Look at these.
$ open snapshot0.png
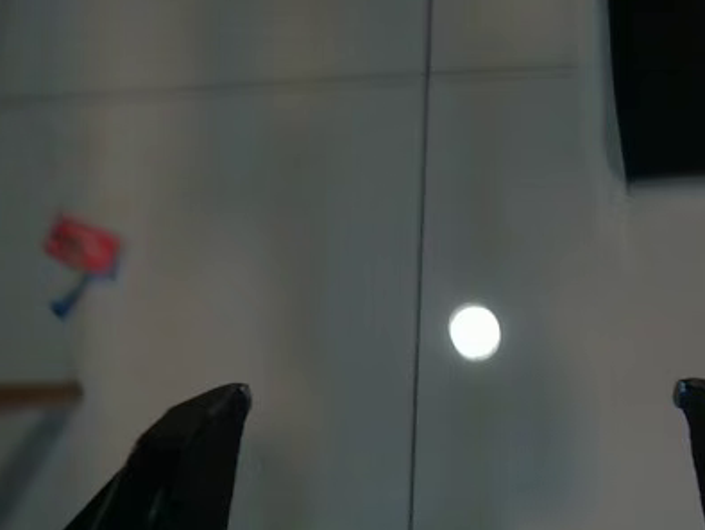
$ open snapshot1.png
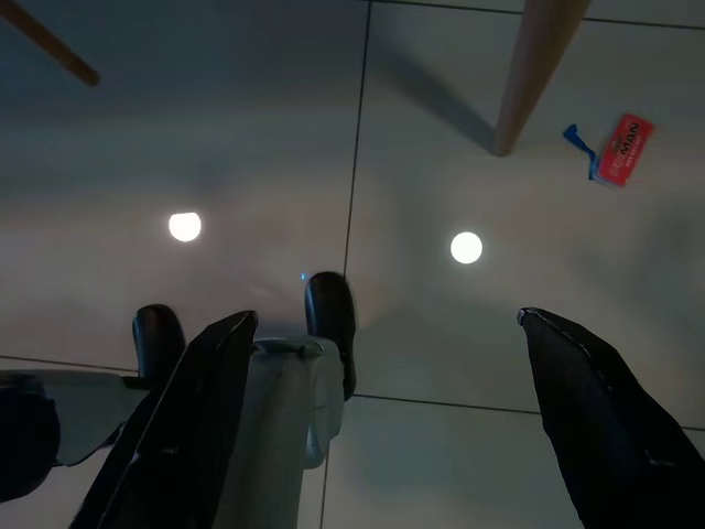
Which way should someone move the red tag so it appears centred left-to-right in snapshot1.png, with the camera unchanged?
left
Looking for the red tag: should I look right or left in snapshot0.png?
left
